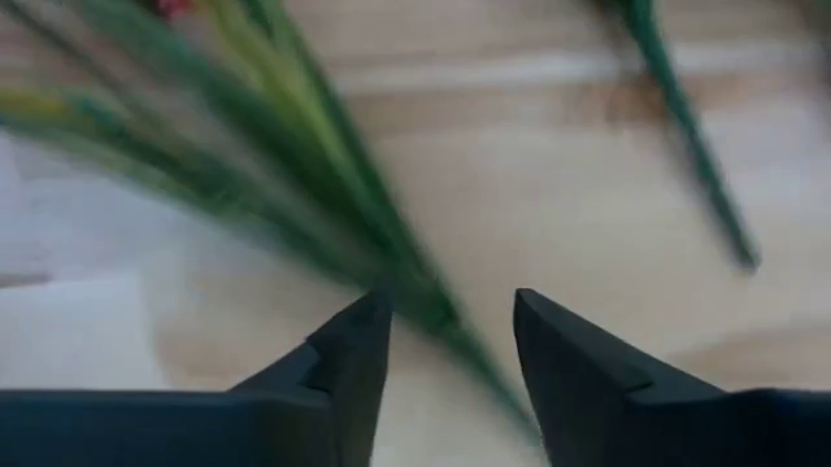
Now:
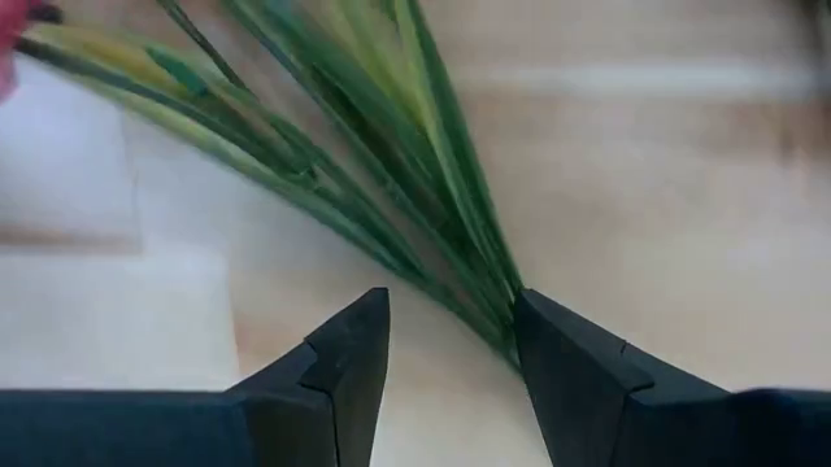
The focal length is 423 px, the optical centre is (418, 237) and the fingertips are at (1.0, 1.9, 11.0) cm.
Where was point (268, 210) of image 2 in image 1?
[186, 230]
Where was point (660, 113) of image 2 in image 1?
[509, 99]
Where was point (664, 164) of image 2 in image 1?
[521, 141]
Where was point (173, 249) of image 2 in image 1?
[84, 276]
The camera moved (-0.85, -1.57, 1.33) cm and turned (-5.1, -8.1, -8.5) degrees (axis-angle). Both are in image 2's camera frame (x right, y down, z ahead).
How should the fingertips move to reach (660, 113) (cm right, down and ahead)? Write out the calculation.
In image 1: (509, 99)
Lens distortion: small
Without the rotation = (509, 99) rotated by (5.1, 8.1, 8.5) degrees = (602, 70)
Shift in x = 602 - 660 = -58 px
Pixels from centre = 602 - 418 = 184 px
Depth = (focal length · move right - pixels from centre · move ahead) / shift = (423 · (-0.85) - 184 · 1.33) / (-58) = (-359.55 - 244.72) / (-58) = -604.27 / (-58) = 10.4 cm
Right of the camera = (x - centre x) · depth / focal length = (660 - 418) · 10.4 / 423 = 5.9 cm
Down from the camera = (y - centre y) · depth / focal length = (113 - 237) · 10.4 / 423 = -3.0 cm
From the fingertips = (right, down, depth) - fingertips = (5.9, -3.0, 10.4) - (1.0, 1.9, 11.0) = (4.9, -4.9, -0.6) cm
Would the fingertips close on that exact spot? no
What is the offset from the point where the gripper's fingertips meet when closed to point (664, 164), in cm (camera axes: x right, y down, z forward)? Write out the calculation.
In image 1: (521, 141)
Lens distortion: small
Without the rotation = (521, 141) rotated by (5.1, 8.1, 8.5) degrees = (607, 117)
Shift in x = 607 - 664 = -57 px
Pixels from centre = 607 - 418 = 189 px
Depth = (focal length · move right - pixels from centre · move ahead) / shift = (423 · (-0.85) - 189 · 1.33) / (-57) = (-359.55 - 251.37) / (-57) = -610.92 / (-57) = 10.7 cm
Right of the camera = (x - centre x) · depth / focal length = (664 - 418) · 10.7 / 423 = 6.2 cm
Down from the camera = (y - centre y) · depth / focal length = (164 - 237) · 10.7 / 423 = -1.8 cm
From the fingertips = (right, down, depth) - fingertips = (6.2, -1.8, 10.7) - (1.0, 1.9, 11.0) = (5.2, -3.7, -0.3) cm
Would the fingertips close on that exact spot? no
